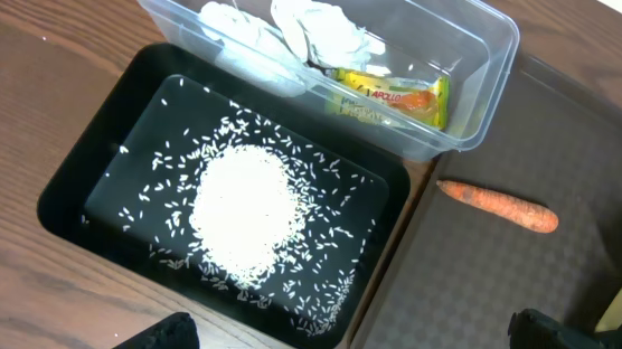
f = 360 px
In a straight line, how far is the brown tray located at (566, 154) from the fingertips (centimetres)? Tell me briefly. About 42 centimeters straight-line.
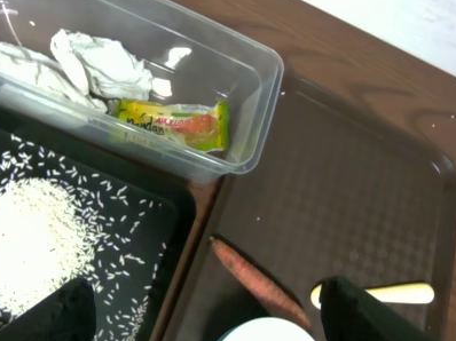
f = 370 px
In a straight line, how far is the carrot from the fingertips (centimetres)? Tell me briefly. About 29 centimeters straight-line.
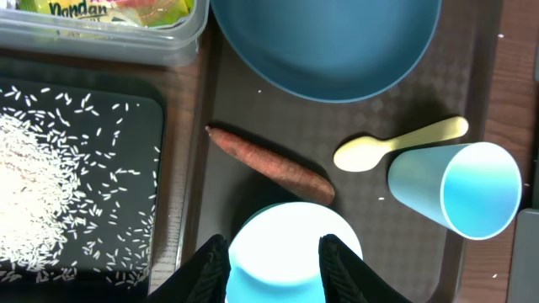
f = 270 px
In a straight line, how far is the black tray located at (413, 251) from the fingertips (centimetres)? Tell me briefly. About 27 centimeters straight-line.
